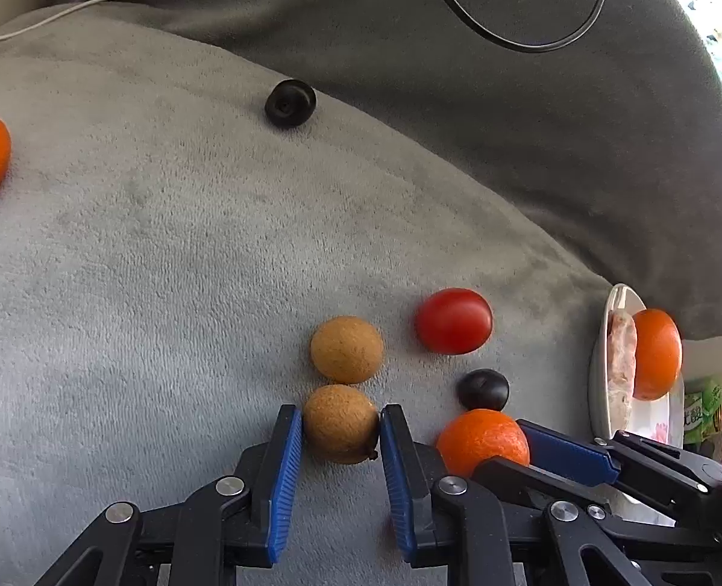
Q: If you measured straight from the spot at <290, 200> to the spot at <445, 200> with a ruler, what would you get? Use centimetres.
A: 9 centimetres
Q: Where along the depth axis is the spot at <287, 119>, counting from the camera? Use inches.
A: 6 inches
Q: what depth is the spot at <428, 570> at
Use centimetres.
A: 13 centimetres
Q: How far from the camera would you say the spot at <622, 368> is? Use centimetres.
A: 21 centimetres
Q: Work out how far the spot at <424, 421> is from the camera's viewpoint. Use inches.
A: 6 inches
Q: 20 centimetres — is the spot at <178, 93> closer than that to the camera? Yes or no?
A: yes
